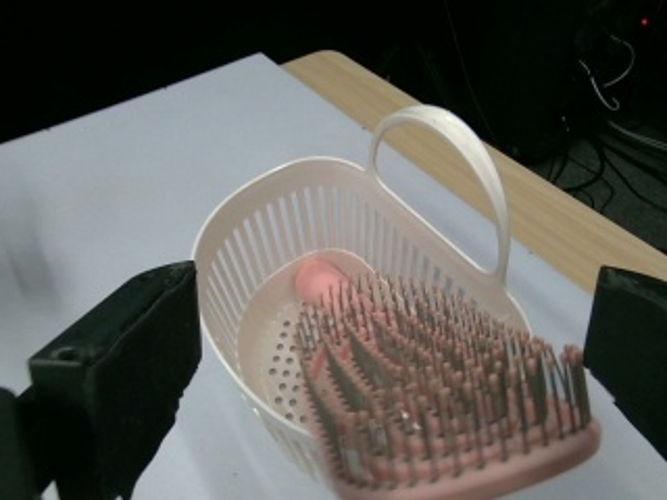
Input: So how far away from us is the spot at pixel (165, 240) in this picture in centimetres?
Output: 35.3 cm
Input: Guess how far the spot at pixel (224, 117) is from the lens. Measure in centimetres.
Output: 46.1 cm
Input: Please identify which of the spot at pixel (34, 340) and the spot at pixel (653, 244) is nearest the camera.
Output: the spot at pixel (34, 340)
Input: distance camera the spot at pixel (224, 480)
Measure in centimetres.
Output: 23.9 cm
